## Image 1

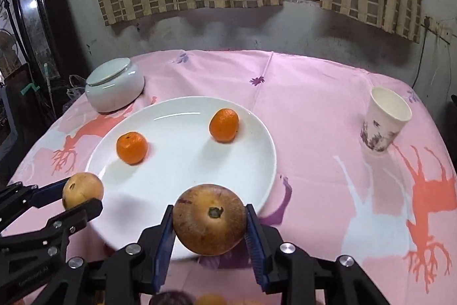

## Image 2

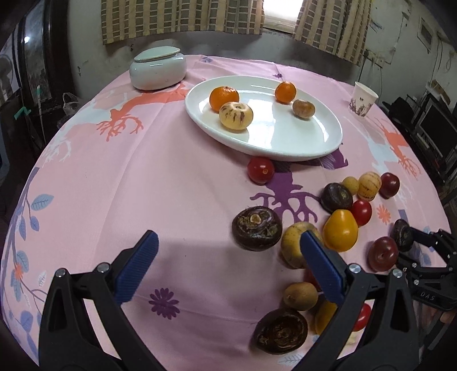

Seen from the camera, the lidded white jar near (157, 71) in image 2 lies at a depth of 29.0 cm.
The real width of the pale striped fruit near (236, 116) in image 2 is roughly 4.5 cm.
